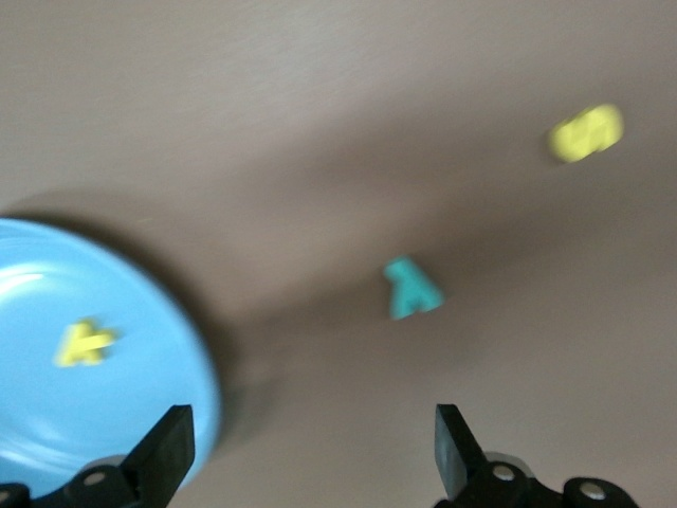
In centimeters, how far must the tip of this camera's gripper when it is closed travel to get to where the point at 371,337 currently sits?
8.0

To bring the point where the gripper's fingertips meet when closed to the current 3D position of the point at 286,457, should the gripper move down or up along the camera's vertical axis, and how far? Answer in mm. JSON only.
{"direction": "down", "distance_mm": 71}

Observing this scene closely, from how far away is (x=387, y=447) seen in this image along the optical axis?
0.266m

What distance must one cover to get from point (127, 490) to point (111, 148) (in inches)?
6.64

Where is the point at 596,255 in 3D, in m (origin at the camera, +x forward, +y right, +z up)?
(0.216, 0.135, 0.002)

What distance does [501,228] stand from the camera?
213mm

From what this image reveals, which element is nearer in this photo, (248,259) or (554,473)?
(248,259)

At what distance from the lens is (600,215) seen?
0.209 m

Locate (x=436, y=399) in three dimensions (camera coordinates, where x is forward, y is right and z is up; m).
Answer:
(0.251, 0.058, -0.087)

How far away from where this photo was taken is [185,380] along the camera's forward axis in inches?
9.46

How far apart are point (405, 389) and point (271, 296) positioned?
10.0 cm

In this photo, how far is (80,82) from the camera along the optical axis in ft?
0.644

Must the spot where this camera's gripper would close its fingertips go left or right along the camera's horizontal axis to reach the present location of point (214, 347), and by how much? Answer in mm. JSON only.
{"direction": "left", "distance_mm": 66}

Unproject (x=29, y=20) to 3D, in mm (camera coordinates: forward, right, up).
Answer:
(188, -144, 110)

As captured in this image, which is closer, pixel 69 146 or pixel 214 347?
pixel 69 146

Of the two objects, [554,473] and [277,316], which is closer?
[277,316]

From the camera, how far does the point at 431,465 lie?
0.884ft

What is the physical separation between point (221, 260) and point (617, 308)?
22.0cm

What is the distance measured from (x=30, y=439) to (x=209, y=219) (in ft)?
0.648

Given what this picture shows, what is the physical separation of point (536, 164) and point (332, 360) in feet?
0.504

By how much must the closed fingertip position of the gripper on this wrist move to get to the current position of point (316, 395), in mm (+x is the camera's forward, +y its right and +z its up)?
(89, -5, -22)

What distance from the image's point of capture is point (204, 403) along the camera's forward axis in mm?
235

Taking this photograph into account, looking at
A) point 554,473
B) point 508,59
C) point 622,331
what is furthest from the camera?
point 554,473

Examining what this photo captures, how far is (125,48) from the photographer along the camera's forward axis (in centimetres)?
19.1

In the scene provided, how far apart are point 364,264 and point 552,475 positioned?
19.5 centimetres

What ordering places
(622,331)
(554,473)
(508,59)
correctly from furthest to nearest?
1. (554,473)
2. (622,331)
3. (508,59)

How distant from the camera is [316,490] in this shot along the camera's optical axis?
28.1cm
